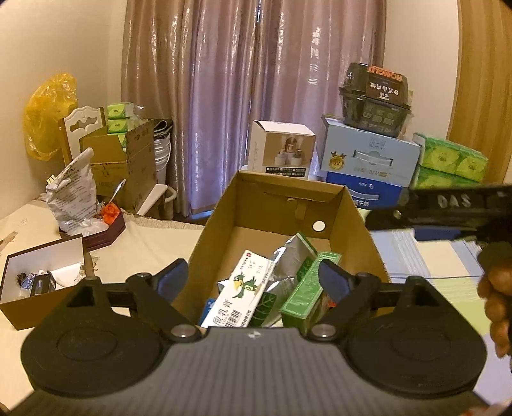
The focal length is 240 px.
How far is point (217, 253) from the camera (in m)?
0.35
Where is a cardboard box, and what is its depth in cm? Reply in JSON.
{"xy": [354, 152], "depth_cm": 56.2}
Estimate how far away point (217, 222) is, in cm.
33.3
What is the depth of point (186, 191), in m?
1.80
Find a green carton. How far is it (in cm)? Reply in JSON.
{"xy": [306, 305], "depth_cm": 23.6}
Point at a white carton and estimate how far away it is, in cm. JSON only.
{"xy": [233, 308], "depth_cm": 21.6}
